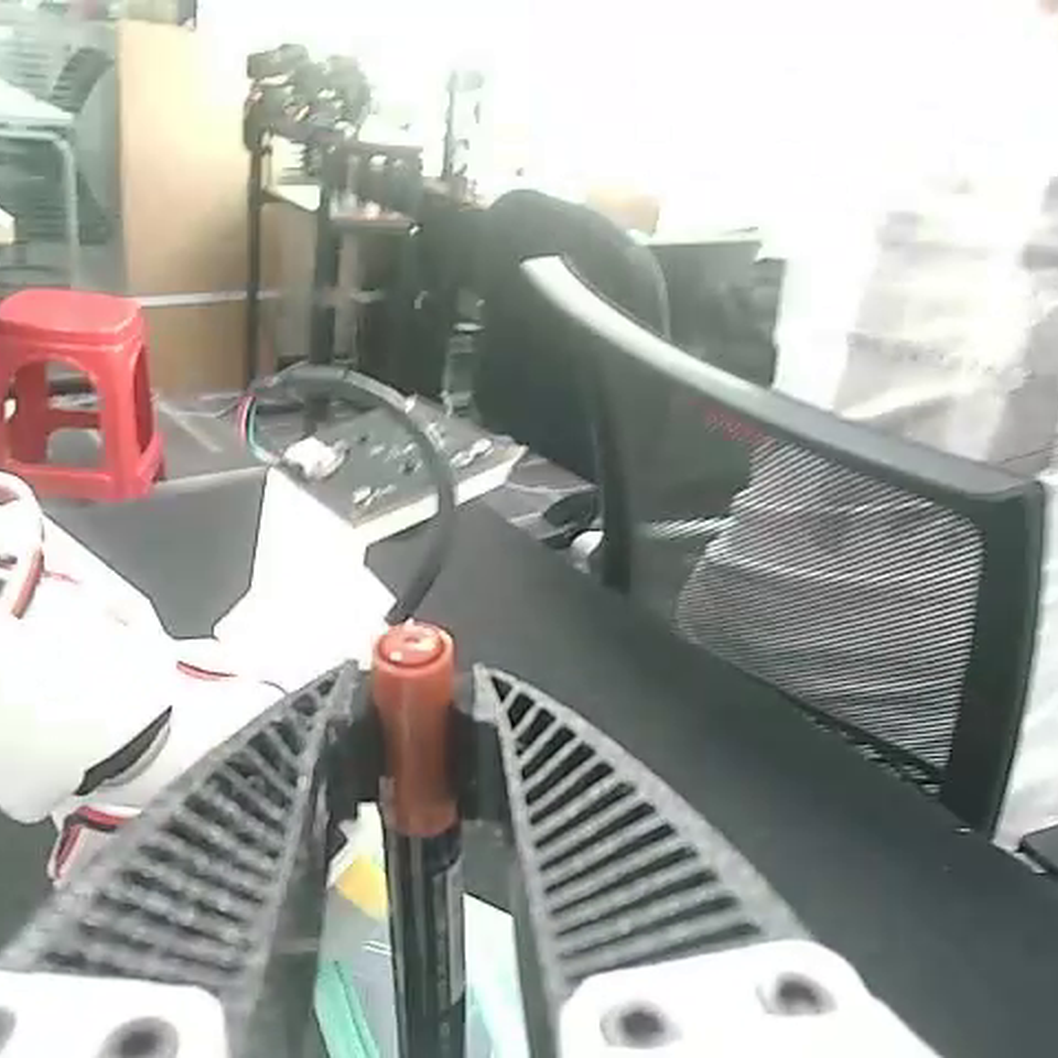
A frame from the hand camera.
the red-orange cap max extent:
3 centimeters.
